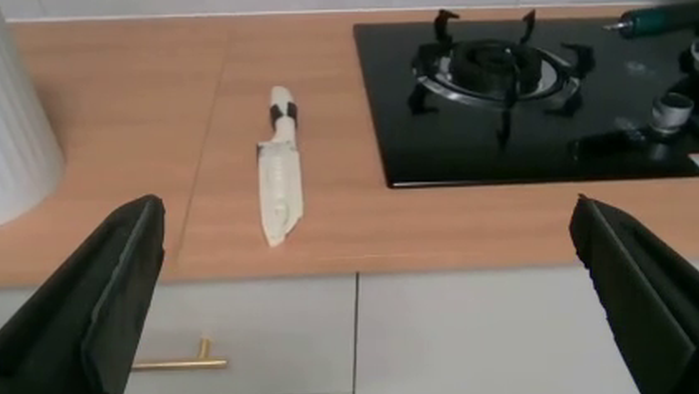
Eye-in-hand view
**Question:** Tell me how far it is between the spot at (x=691, y=222) and the spot at (x=549, y=368).
(1) 0.22 meters
(2) 0.40 meters
**Answer:** (1)

**Question:** Does the spot at (x=391, y=245) sit beyond the 0.69 meters mark from the camera?
(1) Yes
(2) No
**Answer:** (2)

**Question:** Determine whether the spot at (x=691, y=222) is positioned farther from the camera than the spot at (x=176, y=81).
(1) Yes
(2) No
**Answer:** (2)

**Question:** How far back from the lens is the spot at (x=428, y=103)?
(1) 0.65 meters
(2) 1.29 meters
**Answer:** (1)

**Question:** Depth of the spot at (x=403, y=298) from the viewer?
(1) 0.50 meters
(2) 0.32 meters
**Answer:** (1)

**Question:** Less than 0.35 meters from the camera: is that where the spot at (x=549, y=368) is?
(1) No
(2) Yes
**Answer:** (1)

**Question:** Find the distance between the spot at (x=520, y=176) and the camera.
(1) 1.61 meters
(2) 0.54 meters
(3) 0.94 meters
**Answer:** (2)

